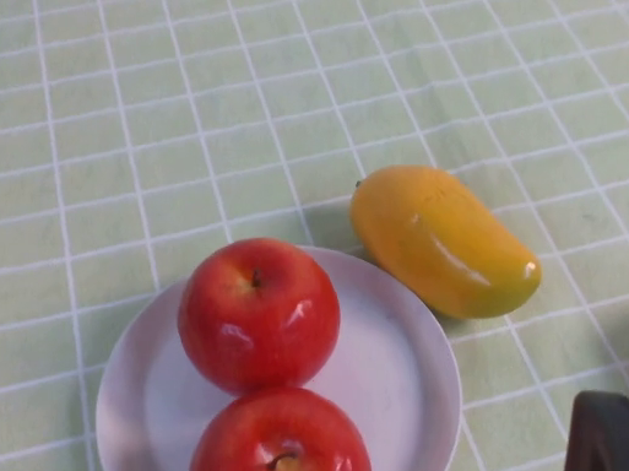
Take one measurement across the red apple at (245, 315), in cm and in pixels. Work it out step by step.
Actual span ≈ 7.7 cm
Edges: (178, 326), (338, 302)
Span in the image = √((338 − 178)² + (326 − 302)²) = 162 px
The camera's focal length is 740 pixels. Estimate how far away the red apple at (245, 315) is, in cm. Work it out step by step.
Depth = focal length × actual span / span in the image = 740 × 7.7 / 162 = 35.2 cm
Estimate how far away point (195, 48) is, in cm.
53.9
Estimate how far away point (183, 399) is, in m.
0.390
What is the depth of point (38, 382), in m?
0.399
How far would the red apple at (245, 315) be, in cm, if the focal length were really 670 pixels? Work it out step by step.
Depth = focal length × actual span / span in the image = 670 × 7.7 / 162 = 31.8 cm
